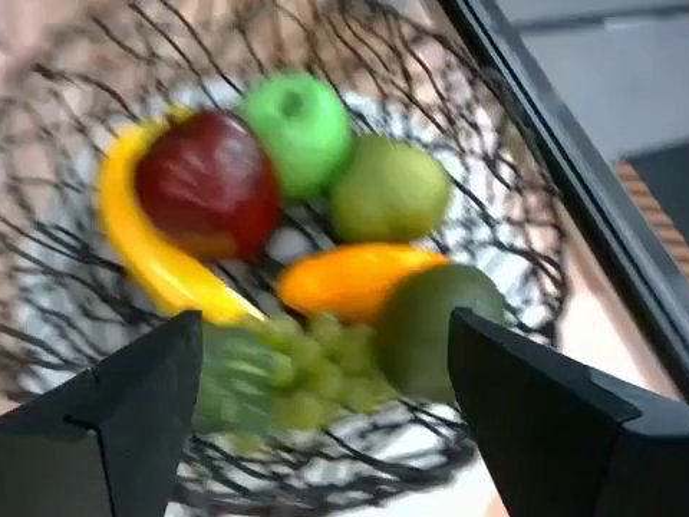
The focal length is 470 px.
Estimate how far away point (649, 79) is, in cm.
176.1
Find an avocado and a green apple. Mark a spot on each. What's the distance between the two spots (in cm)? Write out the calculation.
Avocado: at (452, 286), depth: about 22.8 cm
Green apple: at (292, 109), depth: about 29.0 cm
Difference in the image plane: about 13.1 cm
Depth difference = 29.0 - 22.8 = 6.2 cm
Straight-line distance = sqrt(difference in the image plane^2 + depth difference^2) = sqrt(13.1^2 + 6.2^2) = 14.5 cm
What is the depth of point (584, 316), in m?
0.355
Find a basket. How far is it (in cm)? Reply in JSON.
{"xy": [145, 56], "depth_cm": 39.7}
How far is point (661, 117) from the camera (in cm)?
168.1
